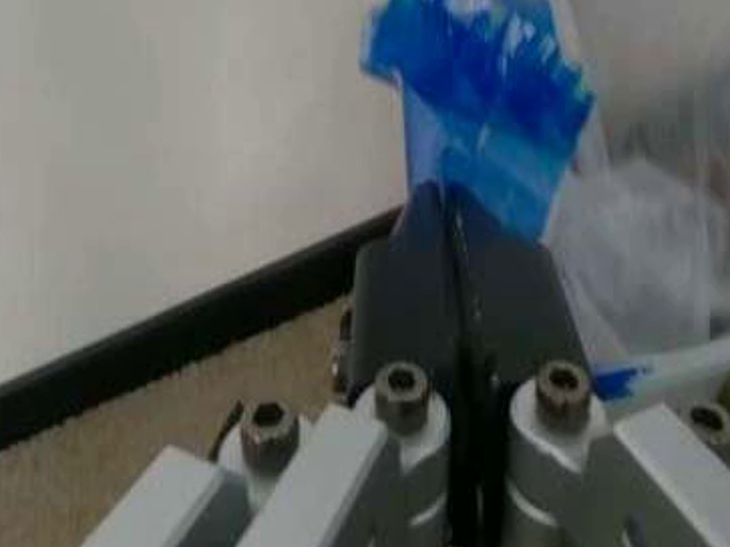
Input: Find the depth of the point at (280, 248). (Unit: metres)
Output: ~0.587 m.
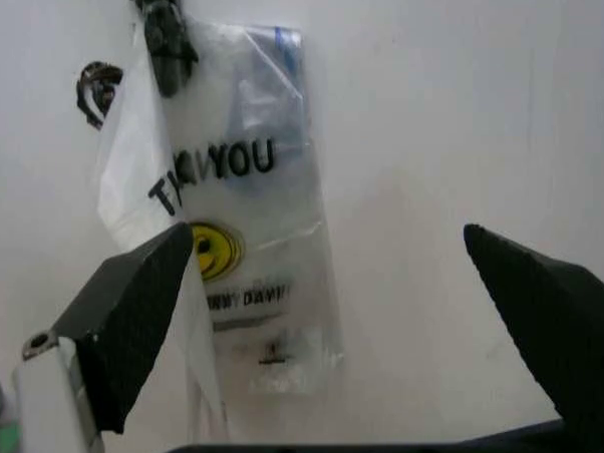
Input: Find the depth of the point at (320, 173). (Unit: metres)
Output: ~0.393 m.
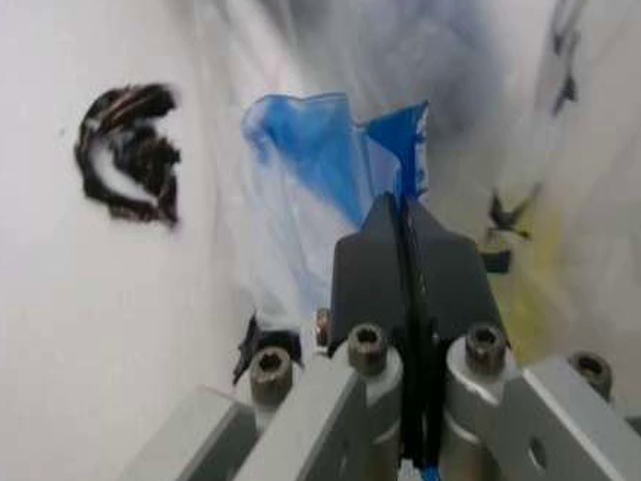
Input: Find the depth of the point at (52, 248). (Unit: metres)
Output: ~0.287 m.
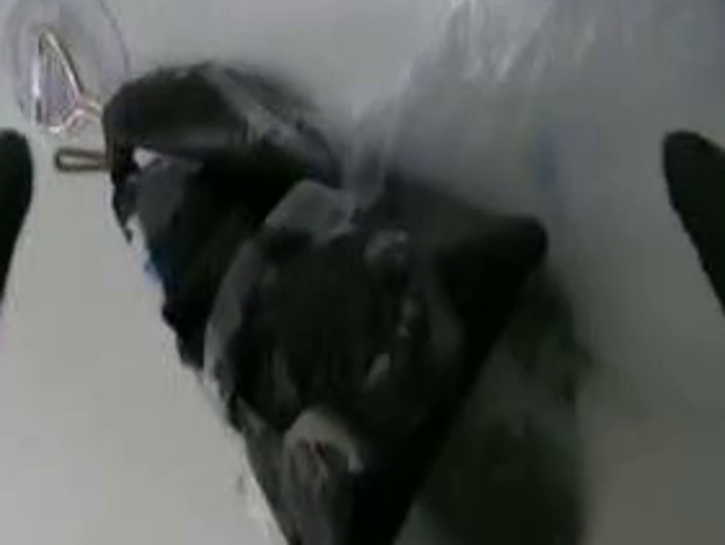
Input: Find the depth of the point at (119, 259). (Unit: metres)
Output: ~0.217 m.
